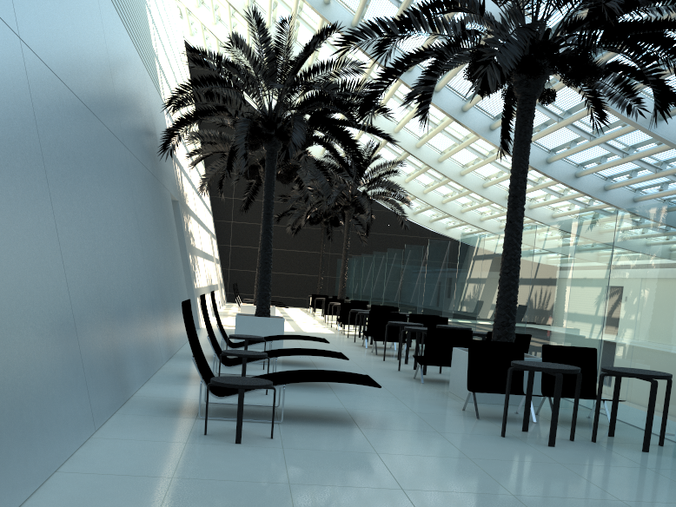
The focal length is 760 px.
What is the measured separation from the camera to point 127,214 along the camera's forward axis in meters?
10.5

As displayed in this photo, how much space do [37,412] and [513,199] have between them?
741 centimetres

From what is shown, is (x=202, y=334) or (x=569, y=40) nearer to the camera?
(x=569, y=40)

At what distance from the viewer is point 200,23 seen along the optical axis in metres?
36.0

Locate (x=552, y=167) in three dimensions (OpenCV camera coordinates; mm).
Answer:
(6155, -2410, 22779)

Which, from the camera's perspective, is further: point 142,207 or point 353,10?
point 353,10

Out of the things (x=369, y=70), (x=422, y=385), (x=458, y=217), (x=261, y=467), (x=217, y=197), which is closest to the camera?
(x=261, y=467)

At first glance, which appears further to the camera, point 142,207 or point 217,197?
point 217,197

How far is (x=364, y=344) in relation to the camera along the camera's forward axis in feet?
61.1

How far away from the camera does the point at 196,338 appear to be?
26.6 feet

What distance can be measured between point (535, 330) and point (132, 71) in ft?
27.6

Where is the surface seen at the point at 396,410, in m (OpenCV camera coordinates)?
(0.70, 1.85, 8.83)

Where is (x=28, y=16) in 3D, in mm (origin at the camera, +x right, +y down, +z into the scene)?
(-2666, -2011, 6859)

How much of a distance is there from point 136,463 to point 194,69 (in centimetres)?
3704

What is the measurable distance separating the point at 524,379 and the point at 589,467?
3.52m

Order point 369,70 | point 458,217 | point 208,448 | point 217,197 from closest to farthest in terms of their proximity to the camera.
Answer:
point 208,448 < point 369,70 < point 458,217 < point 217,197

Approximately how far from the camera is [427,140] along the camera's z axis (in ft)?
88.8

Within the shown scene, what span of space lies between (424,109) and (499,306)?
293 centimetres

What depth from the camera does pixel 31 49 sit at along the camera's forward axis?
6.75 meters

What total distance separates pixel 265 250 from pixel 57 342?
1022cm

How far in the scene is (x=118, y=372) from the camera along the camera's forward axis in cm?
784

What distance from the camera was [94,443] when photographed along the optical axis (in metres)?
5.95

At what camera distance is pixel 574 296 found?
398 inches
